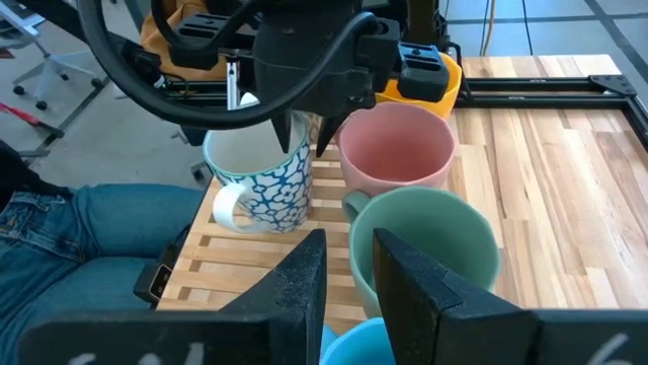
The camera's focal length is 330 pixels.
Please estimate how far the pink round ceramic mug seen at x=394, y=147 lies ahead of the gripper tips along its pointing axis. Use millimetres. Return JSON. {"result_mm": 198}
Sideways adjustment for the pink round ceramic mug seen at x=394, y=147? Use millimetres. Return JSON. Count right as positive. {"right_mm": 56}
